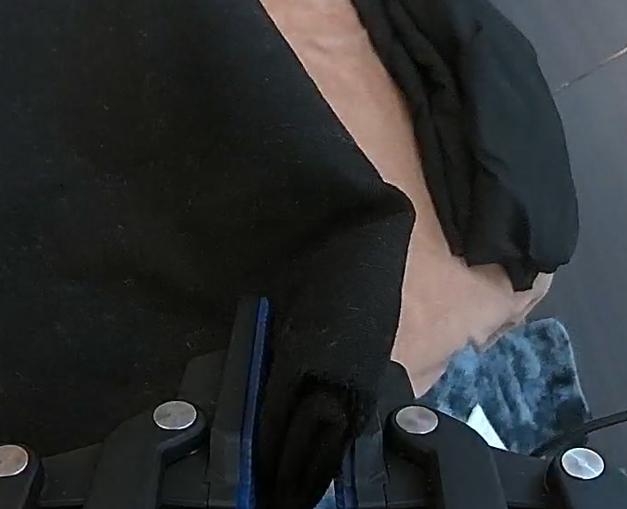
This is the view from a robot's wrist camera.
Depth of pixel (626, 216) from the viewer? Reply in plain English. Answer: That's 114.5 centimetres.
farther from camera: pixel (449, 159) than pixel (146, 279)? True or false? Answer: true
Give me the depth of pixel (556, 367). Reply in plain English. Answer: About 124.4 centimetres from the camera.
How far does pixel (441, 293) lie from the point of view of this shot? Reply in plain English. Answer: It's about 36.3 centimetres away.
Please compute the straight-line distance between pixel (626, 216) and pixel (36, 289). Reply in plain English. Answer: Roughly 129.0 centimetres.
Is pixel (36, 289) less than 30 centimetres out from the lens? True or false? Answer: true
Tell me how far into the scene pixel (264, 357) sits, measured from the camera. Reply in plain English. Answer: 10.1 centimetres, roughly.
